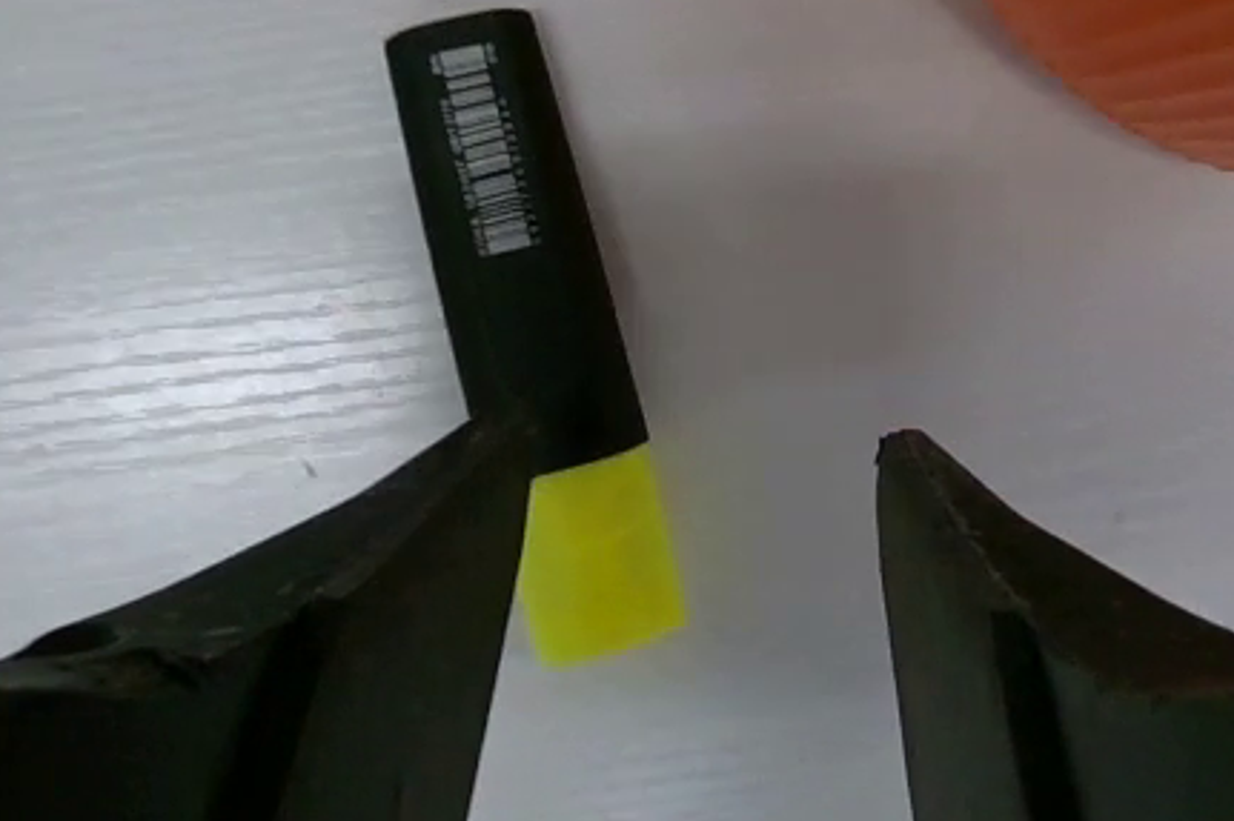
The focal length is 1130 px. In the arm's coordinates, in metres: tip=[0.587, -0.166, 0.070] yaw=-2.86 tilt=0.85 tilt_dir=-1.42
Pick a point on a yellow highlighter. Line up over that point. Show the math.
Yellow highlighter: pixel (528, 293)
Where the gripper would land: (668, 400)
Offset right in the image ≈ -0.023 m
Offset up in the image ≈ 0.018 m
Image right, in the arm's axes = (cos(yaw), sin(yaw)) = (cos(-2.86), sin(-2.86)) = (-0.961, -0.278)
Image up, in the arm's axes = (-sin(yaw), cos(yaw)) = (0.278, -0.961)
Move = offset right × image right + offset up × image up = -0.023 × (-0.961, -0.278) + 0.018 × (0.278, -0.961) = (0.027, -0.011) m
Target = tip + move = (0.587, -0.166) + (0.027, -0.011) = (0.614, -0.177) m
Length of the move = √(0.027² + (-0.011)²) = 0.029 m
Lined up before the move (within 0.02 m)? 0.029 ≥ 0.02, so no
